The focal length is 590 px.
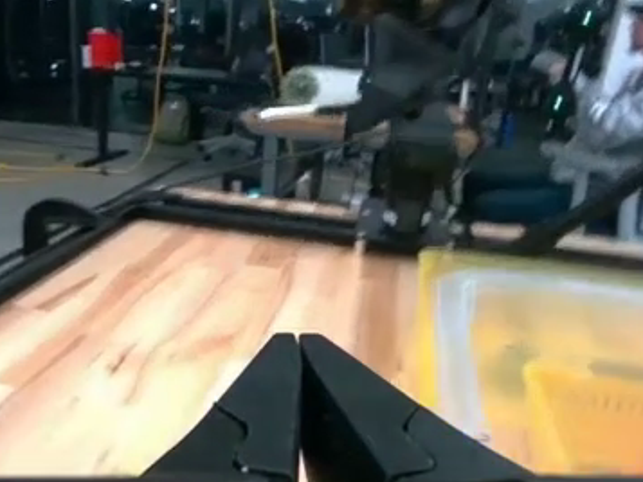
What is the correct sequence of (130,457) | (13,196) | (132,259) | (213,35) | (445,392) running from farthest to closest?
(213,35) → (13,196) → (132,259) → (130,457) → (445,392)

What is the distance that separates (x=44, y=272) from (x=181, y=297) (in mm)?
152

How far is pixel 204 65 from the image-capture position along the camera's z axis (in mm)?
5133

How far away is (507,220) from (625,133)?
484 mm

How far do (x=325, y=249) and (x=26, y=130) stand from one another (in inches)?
220.75

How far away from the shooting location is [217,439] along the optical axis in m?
0.064

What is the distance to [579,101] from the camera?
2.264m

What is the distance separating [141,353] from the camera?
0.460 m

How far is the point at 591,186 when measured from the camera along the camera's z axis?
2269 mm

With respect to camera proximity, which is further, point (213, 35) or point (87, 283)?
point (213, 35)

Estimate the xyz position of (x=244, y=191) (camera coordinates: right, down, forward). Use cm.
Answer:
(-37.5, -23.5, 277.3)

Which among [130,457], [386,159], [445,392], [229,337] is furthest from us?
[386,159]

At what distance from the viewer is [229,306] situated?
56.4cm

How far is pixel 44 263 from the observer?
1.912 ft

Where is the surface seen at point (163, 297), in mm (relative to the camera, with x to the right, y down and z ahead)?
(-158, 56, 565)

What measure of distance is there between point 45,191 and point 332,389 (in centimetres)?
421.1

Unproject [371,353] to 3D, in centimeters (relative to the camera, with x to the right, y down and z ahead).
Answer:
(4.2, 9.7, 50.7)

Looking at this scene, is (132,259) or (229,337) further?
(132,259)

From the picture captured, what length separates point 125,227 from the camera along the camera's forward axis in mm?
757

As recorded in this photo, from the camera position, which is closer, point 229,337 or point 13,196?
point 229,337

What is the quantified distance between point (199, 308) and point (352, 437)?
19.62 inches

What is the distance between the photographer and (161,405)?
40.0 centimetres

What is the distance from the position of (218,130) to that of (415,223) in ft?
15.991
